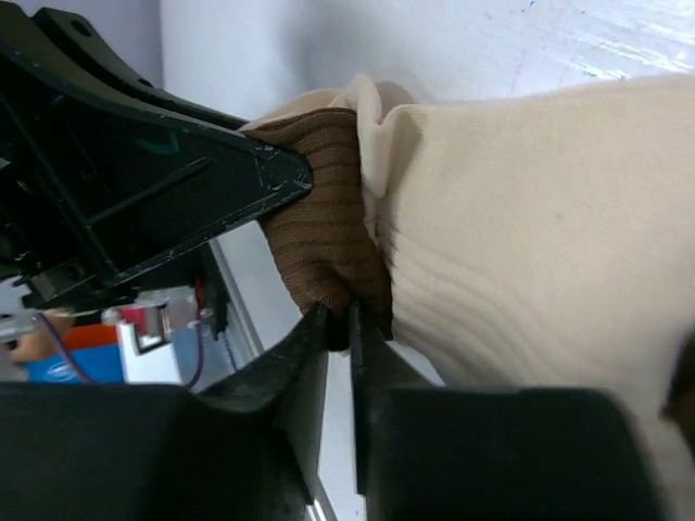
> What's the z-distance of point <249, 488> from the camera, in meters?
0.063 m
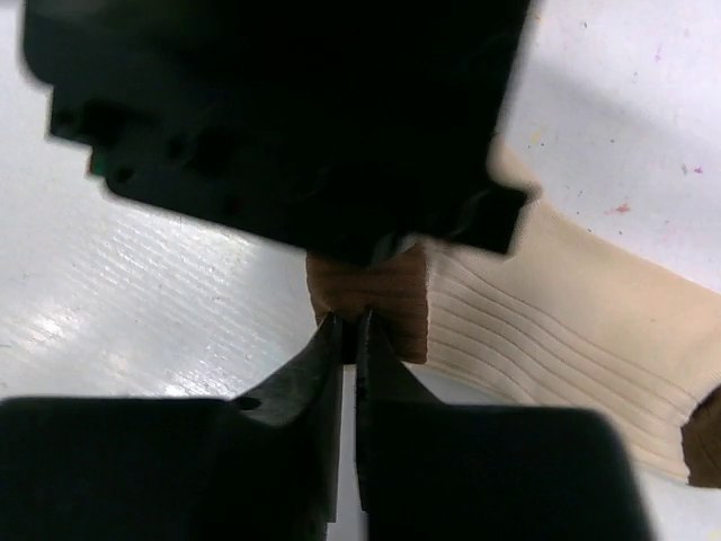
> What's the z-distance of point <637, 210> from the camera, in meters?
0.185 m
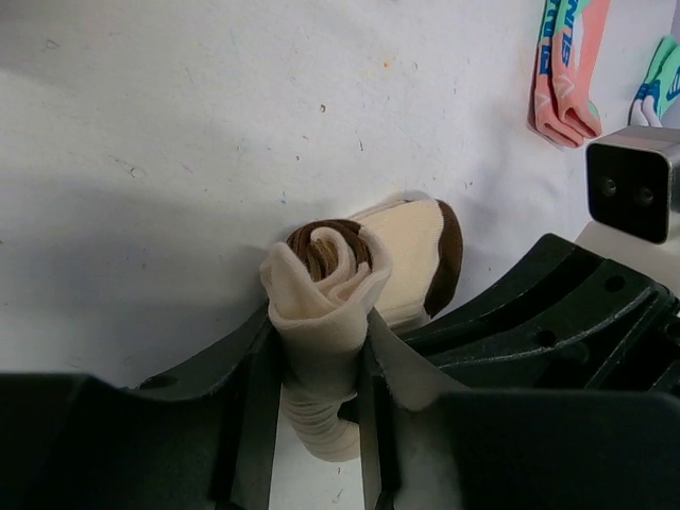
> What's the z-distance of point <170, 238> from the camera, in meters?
0.126 m
